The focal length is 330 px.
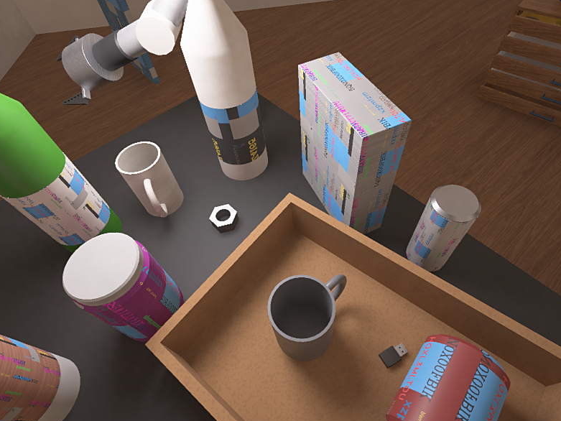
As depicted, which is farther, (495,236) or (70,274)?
(495,236)

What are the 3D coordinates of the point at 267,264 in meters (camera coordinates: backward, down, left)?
(-0.488, 0.080, 0.019)

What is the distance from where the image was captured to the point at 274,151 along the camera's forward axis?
628 millimetres

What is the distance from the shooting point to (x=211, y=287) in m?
0.40

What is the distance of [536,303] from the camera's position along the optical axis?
427 mm

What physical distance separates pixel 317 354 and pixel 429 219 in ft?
0.68

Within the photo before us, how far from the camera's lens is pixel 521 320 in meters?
0.42

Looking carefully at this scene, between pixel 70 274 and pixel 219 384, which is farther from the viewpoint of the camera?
pixel 219 384

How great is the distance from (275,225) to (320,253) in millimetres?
86

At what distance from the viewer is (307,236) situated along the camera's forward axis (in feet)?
1.65

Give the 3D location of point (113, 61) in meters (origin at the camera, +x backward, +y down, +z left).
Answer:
(-0.550, -0.248, 0.278)

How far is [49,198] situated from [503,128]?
2.11 metres

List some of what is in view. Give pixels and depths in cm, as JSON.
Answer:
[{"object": "USB stick", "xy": [393, 355], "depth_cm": 39.6}, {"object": "can", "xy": [442, 225], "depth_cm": 37.3}, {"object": "mug", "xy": [304, 315], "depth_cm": 43.7}, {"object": "box", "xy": [349, 141], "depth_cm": 36.4}]

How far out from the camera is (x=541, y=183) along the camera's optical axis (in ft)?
5.19

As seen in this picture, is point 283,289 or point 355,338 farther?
point 355,338

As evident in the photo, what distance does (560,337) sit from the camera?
40.2 cm

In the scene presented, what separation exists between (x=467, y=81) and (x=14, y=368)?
246.5 centimetres

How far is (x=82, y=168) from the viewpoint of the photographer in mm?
647
